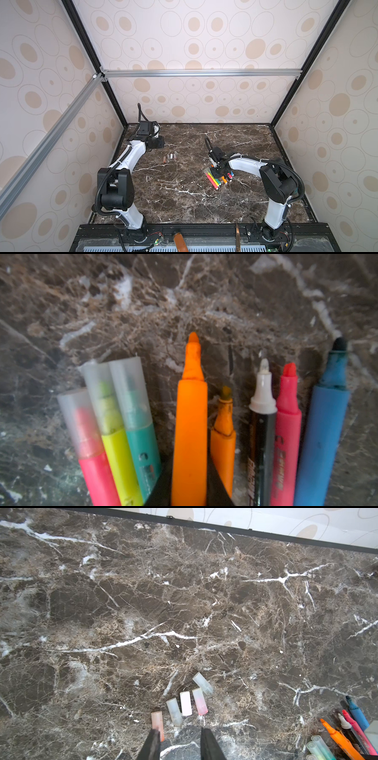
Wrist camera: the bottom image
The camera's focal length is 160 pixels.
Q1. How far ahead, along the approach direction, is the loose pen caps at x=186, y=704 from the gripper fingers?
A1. 11 centimeters

